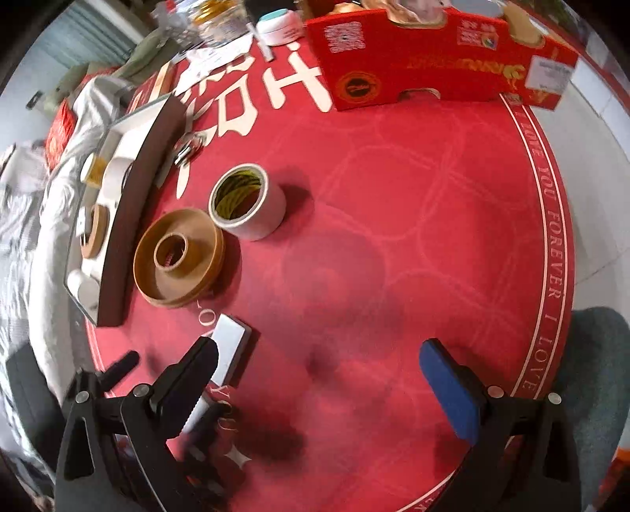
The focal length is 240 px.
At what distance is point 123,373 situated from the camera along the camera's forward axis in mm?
152

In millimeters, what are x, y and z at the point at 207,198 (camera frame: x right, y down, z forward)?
(-98, -63, 194)

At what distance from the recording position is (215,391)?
0.158 meters

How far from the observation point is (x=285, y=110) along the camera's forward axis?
191mm

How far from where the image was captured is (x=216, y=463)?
146mm

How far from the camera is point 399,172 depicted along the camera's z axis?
0.150 m

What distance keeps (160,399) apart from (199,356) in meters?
0.030

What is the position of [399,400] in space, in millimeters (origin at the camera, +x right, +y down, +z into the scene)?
(49, 78, 124)

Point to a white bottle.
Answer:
(85,288)

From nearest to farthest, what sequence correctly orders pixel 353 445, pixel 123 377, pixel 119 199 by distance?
pixel 353 445 < pixel 123 377 < pixel 119 199

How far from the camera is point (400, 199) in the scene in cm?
14.6

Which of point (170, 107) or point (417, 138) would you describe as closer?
point (417, 138)

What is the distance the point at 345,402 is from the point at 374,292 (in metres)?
0.070

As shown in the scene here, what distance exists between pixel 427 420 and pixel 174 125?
37.3cm

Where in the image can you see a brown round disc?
[95,232]

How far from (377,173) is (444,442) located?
0.184 m

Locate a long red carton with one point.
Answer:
(433, 67)

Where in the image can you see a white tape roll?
(248, 201)

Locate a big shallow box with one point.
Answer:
(134, 205)

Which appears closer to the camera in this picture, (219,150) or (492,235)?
(492,235)

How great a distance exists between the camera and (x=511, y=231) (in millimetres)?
121

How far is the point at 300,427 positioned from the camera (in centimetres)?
13.6

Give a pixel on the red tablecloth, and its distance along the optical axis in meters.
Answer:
(394, 197), 0.147 meters
